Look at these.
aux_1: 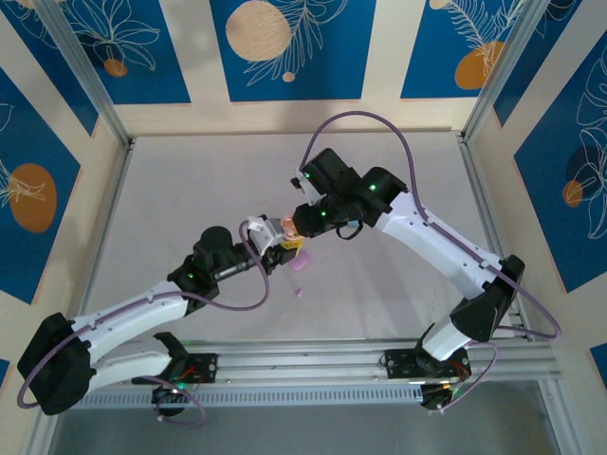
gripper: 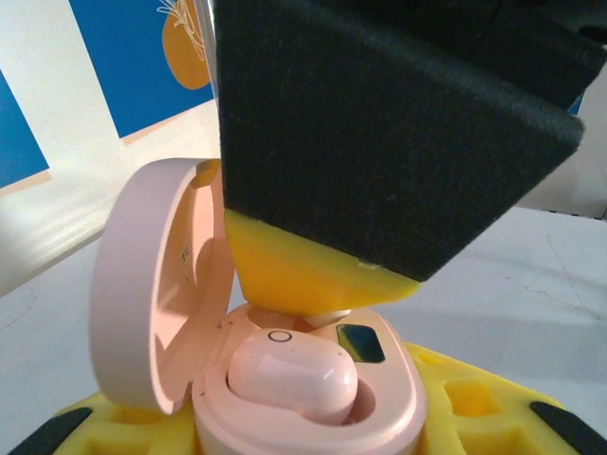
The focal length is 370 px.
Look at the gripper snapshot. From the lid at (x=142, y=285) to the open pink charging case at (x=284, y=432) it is 2.7 cm.
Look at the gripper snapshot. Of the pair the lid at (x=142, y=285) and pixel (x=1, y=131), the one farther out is pixel (x=1, y=131).
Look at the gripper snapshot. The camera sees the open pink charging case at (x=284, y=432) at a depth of 5.0 cm.
